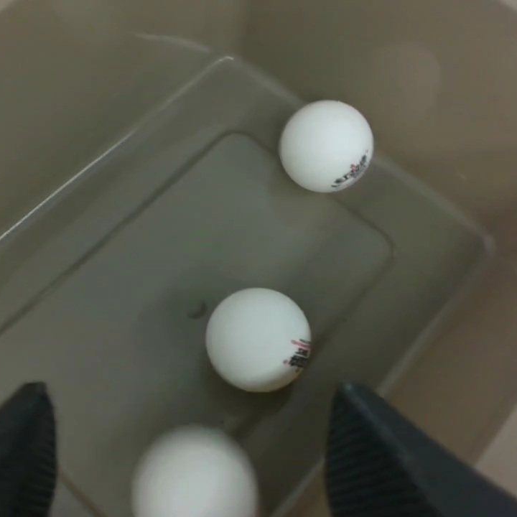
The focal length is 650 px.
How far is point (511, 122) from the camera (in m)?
0.262
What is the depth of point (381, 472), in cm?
9.3
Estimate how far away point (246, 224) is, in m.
0.310
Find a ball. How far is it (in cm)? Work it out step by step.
Pixel: (325, 141)
Endpoints: (279, 146), (373, 146)
Size in pixels = 373 - 279 = 94 px
Real size ~ 4.2 cm
Depth = focal length * real size / size in pixels = 650 * 4.2 / 94 = 29.0 cm
